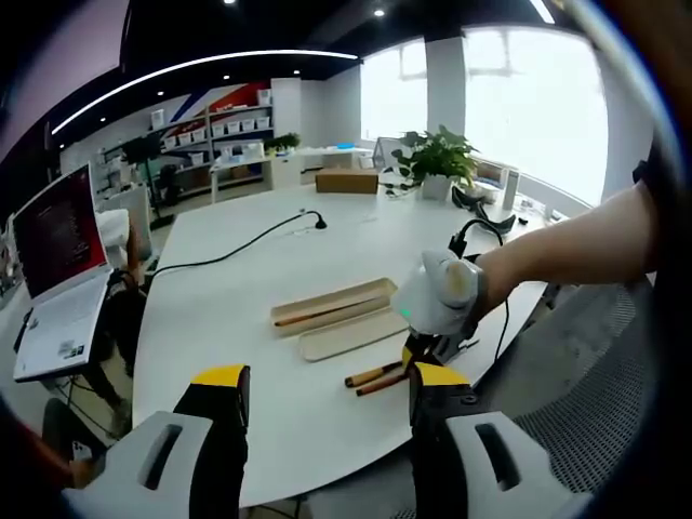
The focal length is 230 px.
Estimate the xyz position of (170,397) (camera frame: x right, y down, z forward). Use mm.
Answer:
(-272, 209, 232)

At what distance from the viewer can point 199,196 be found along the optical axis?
3.754m

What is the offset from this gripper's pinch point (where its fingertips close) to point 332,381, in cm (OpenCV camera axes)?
(-1.4, 11.3, 16.5)

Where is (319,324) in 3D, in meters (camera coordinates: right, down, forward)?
(-0.041, 0.102, 0.372)

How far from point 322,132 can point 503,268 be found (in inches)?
211.54

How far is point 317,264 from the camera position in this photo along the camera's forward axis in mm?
530

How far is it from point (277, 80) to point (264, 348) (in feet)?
17.065

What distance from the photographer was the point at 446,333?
7.50 inches

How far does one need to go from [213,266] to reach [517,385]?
2.300 feet

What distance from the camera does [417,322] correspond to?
0.192 m

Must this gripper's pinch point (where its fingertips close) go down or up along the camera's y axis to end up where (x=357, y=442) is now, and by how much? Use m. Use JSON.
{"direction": "down", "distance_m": 0.164}

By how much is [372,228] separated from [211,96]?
494.3 cm

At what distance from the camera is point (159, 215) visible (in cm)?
298.8

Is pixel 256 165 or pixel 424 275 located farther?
pixel 256 165

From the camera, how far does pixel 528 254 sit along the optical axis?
0.630ft

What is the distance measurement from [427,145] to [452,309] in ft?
2.928

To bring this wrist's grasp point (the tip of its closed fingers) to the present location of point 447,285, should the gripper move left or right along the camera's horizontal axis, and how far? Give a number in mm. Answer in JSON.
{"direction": "right", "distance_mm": 82}

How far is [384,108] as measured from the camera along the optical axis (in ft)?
9.975

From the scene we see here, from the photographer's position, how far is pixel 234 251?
58.1cm

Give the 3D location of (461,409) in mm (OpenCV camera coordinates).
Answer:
(45, 56, 67)

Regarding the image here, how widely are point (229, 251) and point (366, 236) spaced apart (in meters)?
0.393

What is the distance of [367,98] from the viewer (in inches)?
128.52

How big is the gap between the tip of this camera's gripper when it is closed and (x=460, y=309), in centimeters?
11.3

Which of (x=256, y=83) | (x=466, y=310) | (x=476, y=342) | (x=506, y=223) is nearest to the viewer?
(x=466, y=310)

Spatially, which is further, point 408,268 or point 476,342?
point 408,268

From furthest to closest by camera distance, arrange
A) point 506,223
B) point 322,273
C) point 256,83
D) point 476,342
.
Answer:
point 256,83 → point 506,223 → point 322,273 → point 476,342

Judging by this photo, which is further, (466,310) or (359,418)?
(359,418)
